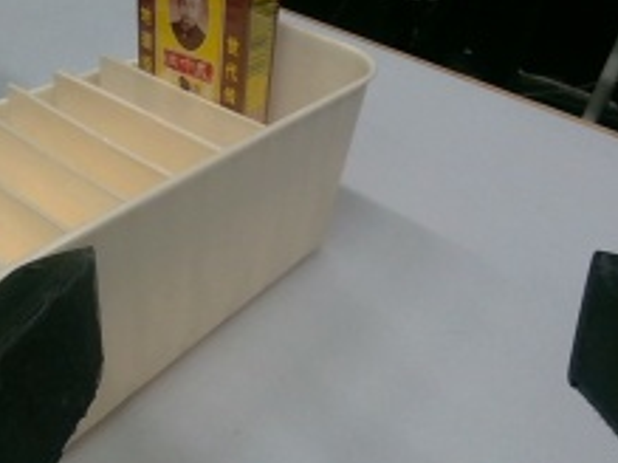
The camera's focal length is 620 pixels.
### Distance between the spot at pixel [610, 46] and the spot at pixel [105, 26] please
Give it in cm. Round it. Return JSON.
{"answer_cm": 160}

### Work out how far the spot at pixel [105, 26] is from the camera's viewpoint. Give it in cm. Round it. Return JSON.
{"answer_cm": 49}

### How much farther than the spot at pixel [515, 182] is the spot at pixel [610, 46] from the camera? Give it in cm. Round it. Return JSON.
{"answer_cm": 134}

